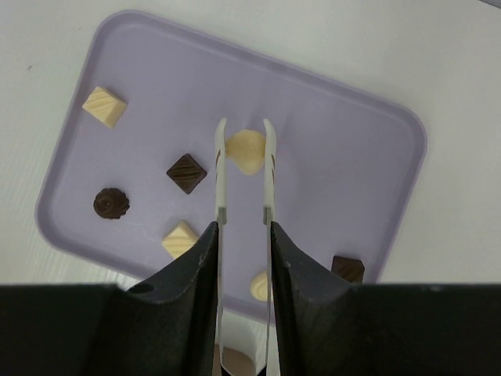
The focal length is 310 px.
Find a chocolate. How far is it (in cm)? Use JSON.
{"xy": [186, 173], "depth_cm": 26.3}
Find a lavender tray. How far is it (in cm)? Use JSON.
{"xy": [337, 173], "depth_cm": 27.8}
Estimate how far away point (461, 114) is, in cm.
27.9
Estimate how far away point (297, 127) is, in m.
0.276
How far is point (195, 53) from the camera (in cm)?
27.4
